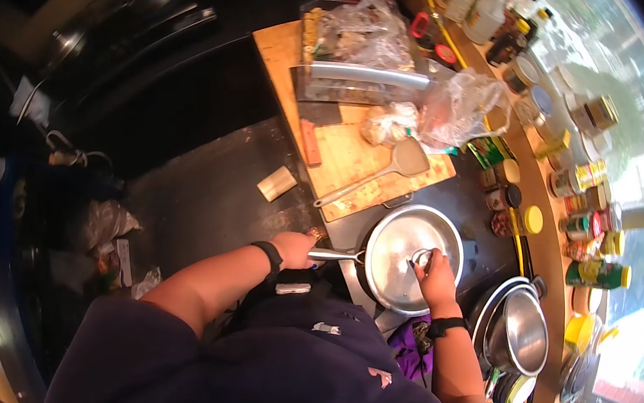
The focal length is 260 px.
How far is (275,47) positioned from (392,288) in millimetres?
761

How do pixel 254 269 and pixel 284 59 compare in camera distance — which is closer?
pixel 254 269

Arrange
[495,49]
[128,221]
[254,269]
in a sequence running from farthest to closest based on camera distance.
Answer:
1. [128,221]
2. [495,49]
3. [254,269]

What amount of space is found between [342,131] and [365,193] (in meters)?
0.171

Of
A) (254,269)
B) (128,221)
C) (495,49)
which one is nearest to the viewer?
(254,269)

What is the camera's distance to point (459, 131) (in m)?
0.583

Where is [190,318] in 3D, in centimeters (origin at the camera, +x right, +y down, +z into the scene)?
(-13.6, 12.0, 22.2)

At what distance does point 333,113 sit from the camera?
2.149 feet

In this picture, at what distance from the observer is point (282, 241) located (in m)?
0.465

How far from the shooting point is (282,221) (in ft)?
4.353

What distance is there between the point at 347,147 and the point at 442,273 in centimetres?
37.8

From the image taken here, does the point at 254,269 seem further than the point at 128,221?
No

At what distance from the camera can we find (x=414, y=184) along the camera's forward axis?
656 mm

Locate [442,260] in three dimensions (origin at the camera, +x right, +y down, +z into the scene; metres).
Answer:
(0.254, 0.116, 0.488)

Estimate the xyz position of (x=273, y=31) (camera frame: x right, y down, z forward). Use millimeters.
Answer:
(-139, -548, 685)

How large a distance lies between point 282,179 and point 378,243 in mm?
782

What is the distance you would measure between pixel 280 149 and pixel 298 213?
0.360 metres

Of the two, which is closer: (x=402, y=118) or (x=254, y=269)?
(x=254, y=269)

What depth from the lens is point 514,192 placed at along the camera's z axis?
577 millimetres

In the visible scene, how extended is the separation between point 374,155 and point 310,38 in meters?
0.366

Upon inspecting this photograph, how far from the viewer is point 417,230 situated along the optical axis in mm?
632

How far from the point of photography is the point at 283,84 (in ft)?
2.156

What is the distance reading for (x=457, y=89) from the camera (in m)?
0.534
